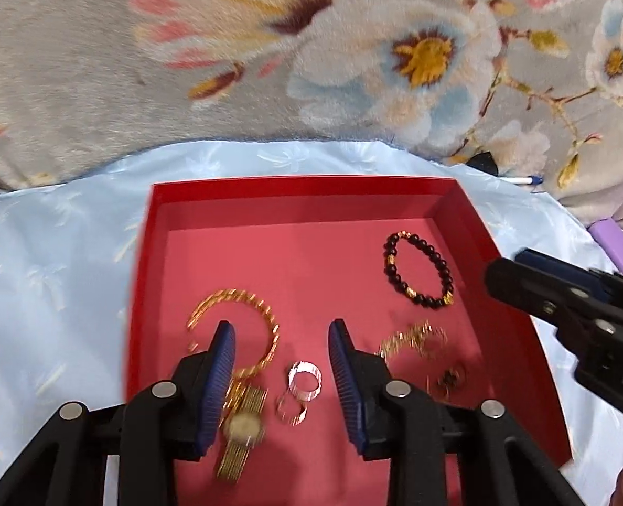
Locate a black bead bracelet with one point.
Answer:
(419, 267)

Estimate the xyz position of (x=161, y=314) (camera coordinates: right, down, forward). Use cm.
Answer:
(-9.7, 4.1, 19.2)

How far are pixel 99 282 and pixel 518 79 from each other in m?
0.46

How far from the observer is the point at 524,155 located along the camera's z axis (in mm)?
370

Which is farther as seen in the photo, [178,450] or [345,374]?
[345,374]

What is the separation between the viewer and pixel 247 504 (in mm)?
134

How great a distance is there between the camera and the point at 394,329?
21.5 centimetres

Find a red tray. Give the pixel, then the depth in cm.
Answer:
[301,196], 23.6 cm

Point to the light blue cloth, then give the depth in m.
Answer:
(17, 270), 0.186 m

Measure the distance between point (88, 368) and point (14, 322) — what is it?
82 millimetres

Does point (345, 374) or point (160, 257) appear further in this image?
point (160, 257)

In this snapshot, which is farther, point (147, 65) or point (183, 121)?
point (183, 121)

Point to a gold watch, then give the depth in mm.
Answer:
(242, 428), 154 mm

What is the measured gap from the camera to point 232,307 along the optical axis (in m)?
0.21

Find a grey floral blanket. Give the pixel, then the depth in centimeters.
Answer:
(227, 34), 21.4 centimeters

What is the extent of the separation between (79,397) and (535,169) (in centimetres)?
58.5

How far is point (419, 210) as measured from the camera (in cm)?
27.4

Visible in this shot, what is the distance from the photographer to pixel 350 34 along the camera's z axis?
0.754 ft

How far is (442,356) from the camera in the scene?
0.678 feet

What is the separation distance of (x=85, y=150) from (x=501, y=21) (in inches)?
17.73

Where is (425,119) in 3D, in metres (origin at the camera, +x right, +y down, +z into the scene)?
(0.130, -0.146, 0.322)

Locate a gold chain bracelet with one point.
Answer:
[266, 325]

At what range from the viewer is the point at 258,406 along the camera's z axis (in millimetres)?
167
